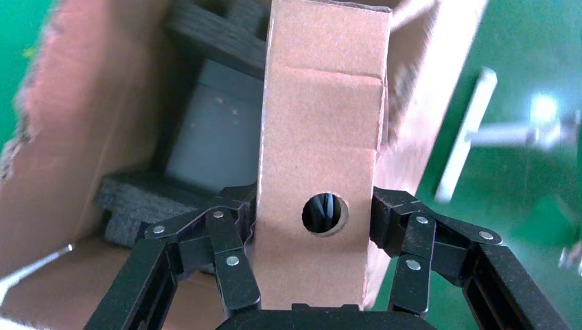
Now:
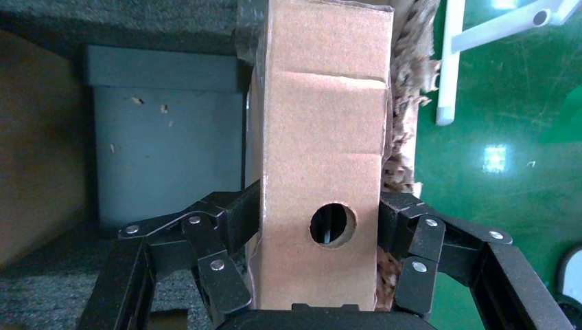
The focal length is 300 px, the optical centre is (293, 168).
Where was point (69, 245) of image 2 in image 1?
[142, 178]
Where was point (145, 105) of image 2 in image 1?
[224, 105]
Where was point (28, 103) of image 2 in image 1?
[158, 80]
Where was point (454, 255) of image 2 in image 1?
on the gripper
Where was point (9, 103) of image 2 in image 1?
[151, 78]
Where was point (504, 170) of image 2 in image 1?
hidden
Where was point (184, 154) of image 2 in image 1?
[237, 146]
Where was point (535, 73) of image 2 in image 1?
[533, 184]
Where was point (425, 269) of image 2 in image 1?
on the gripper
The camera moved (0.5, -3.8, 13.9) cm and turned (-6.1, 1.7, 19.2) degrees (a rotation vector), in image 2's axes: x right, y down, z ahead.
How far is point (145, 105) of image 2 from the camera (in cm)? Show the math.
Match in image 1: (224, 105)
Lens distortion: small
Corrected for the turn = (224, 105) rotated by (6.1, -1.7, -19.2) degrees = (190, 100)
Parallax in x = 190 − 145 = 45 px
Pixels from centre = 190 − 293 = -103 px
Depth = (focal length × move right − pixels from centre × move ahead) ÷ parallax = (300 × 0.5 − (-103) × 13.9) ÷ 45 = (150 − (-1431.7)) ÷ 45 = 1581.7 ÷ 45 = 35.1 cm
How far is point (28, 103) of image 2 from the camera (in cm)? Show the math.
Match in image 1: (158, 80)
Lens distortion: small
Corrected for the turn = (158, 80) rotated by (6.1, -1.7, -19.2) degrees = (115, 97)
Parallax in x = 115 − 28 = 87 px
Pixels from centre = 115 − 293 = -178 px
Depth = (focal length × move right − pixels from centre × move ahead) ÷ parallax = (300 × 0.5 − (-178) × 13.9) ÷ 87 = (150 − (-2474.2)) ÷ 87 = 2624.2 ÷ 87 = 30.2 cm
